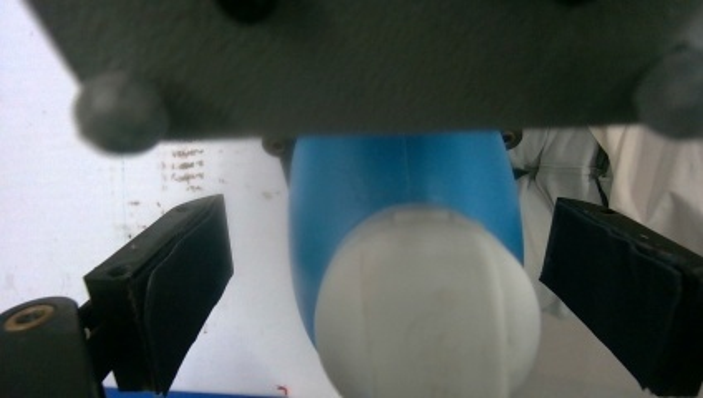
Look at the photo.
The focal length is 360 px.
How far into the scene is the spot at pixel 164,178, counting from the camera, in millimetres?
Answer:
334
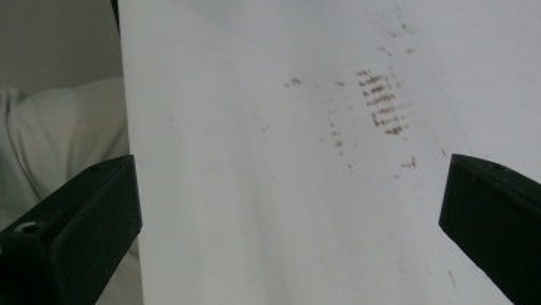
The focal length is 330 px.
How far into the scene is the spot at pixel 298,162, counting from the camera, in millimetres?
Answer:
287
